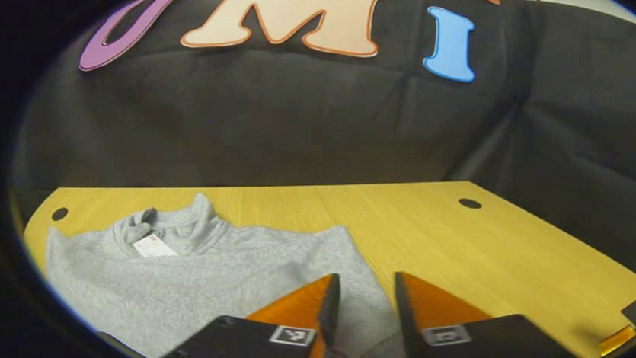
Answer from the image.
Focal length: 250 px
Looking at this photo, would you say the spot at pixel (301, 39) is nearer to the camera than the spot at pixel (441, 141)? Answer yes or no.

yes

Give me the depth of the spot at pixel (447, 318). Answer in centimeters.

7.2

Is the spot at pixel (196, 248) nearer to the camera than the spot at pixel (414, 116), or the other way round?

spot at pixel (196, 248)

Could you estimate how far the spot at pixel (434, 167) is from the camera in centimeters?

53.4

From the camera, how far is the spot at pixel (197, 253) in centimeters?

26.6

